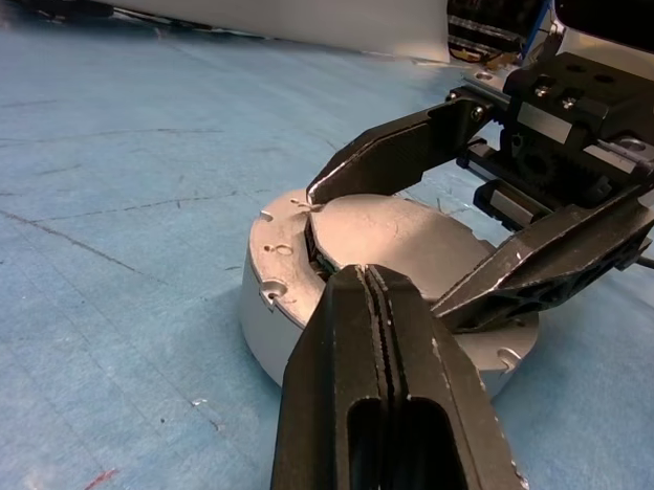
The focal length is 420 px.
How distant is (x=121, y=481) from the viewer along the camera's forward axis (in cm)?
9.2

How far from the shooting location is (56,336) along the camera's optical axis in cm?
11.9

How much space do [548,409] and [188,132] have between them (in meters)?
0.250

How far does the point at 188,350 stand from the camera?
0.416 feet

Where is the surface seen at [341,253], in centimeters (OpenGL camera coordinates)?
(0.4, -0.3, -11.9)

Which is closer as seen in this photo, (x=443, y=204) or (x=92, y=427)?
(x=92, y=427)

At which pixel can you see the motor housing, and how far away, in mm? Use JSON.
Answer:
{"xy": [274, 330], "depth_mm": 111}

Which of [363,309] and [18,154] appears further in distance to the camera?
[18,154]

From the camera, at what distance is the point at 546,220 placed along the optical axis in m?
0.109

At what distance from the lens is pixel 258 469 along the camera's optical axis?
0.333 feet

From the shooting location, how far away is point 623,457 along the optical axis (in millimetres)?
131

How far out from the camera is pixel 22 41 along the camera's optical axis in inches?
13.95

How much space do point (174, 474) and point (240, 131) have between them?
0.792ft

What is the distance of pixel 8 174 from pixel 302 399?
0.192 metres

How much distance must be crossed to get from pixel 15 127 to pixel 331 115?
0.250 m

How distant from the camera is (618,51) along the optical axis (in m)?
0.133

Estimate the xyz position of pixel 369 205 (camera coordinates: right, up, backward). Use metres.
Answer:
(0.014, 0.013, -0.140)

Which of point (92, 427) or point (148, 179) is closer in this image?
point (92, 427)
